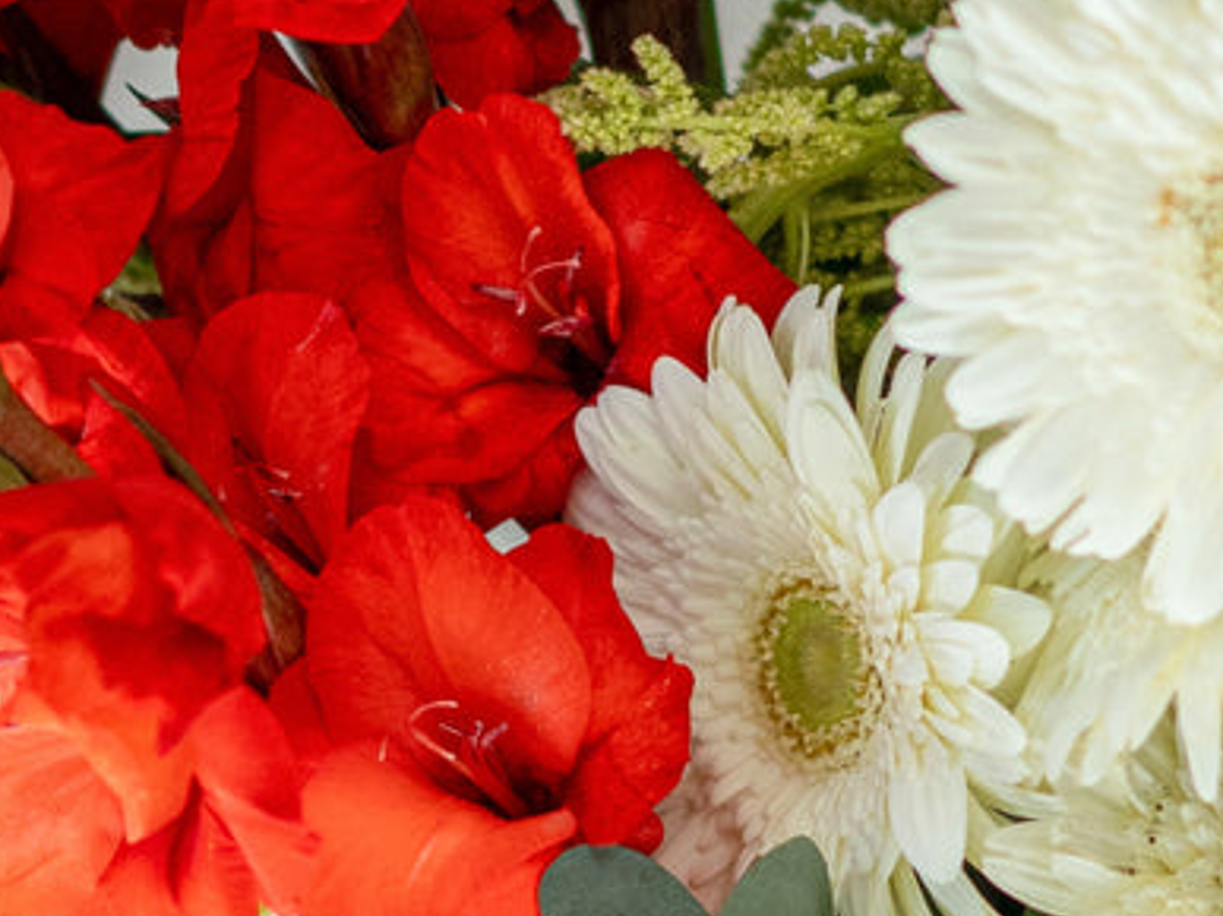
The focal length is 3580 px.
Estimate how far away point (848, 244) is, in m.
0.533
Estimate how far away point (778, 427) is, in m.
0.491
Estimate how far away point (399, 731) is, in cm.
48.9
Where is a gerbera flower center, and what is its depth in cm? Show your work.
Position in the image: (813, 671)
Edge pixels: (794, 582), (829, 759)
Span in pixels = √((829 − 794)² + (759 − 582)²) = 180 px
Actual span ≈ 2.5 cm
Distance from the camera = focal length × actual span / span in pixels = 3580 × 2.5 / 180 = 49.7 cm
